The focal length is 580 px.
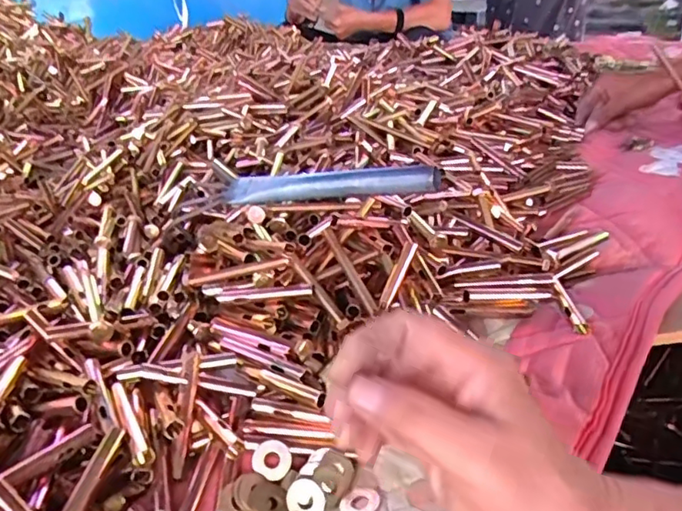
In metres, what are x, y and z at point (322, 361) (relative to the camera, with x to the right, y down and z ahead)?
(-0.014, 0.080, 0.437)

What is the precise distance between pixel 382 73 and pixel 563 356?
0.656 metres

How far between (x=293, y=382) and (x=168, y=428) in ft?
0.288

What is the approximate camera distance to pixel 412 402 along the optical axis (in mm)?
221

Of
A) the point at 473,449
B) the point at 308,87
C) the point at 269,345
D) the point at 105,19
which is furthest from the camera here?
the point at 105,19

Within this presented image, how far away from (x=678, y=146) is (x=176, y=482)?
2.509 ft

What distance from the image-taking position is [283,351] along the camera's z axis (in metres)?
0.429

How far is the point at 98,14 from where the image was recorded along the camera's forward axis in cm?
172.2

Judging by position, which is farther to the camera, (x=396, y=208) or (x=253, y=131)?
(x=253, y=131)

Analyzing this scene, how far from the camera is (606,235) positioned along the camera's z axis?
0.588 metres

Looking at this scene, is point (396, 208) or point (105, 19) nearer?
point (396, 208)

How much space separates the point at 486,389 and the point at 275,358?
22.5 cm

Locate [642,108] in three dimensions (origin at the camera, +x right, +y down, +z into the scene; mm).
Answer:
(476, -233, 917)

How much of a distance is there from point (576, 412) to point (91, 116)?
1084 mm

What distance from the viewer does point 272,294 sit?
473 millimetres

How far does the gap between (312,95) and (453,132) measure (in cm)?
26.6

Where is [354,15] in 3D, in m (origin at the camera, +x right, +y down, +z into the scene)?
(0.036, -0.640, 1.545)

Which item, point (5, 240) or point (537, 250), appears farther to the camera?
point (5, 240)

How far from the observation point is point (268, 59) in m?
1.278

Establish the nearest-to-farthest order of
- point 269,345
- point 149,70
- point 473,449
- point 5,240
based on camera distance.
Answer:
point 473,449 < point 269,345 < point 5,240 < point 149,70

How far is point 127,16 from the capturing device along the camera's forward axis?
175.7 centimetres

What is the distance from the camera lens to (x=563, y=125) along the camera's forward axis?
2.953 feet

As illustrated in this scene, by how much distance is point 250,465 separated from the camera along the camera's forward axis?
1.228 ft
